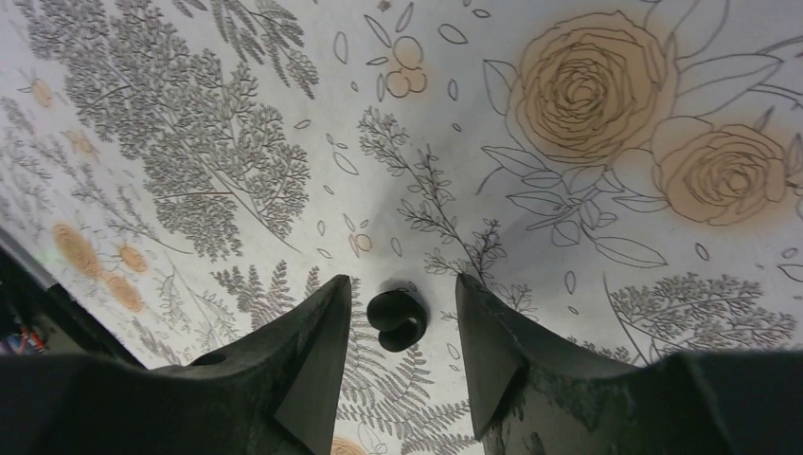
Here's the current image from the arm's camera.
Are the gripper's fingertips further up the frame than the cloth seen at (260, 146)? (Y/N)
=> N.
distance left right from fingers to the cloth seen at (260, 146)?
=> Should be 5.6 cm left.
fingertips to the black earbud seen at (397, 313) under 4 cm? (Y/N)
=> Y
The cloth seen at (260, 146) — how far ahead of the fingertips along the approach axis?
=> Around 4.7 cm forward.
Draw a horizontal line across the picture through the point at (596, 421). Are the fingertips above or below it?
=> The fingertips appear above the point at (596, 421) in the picture.
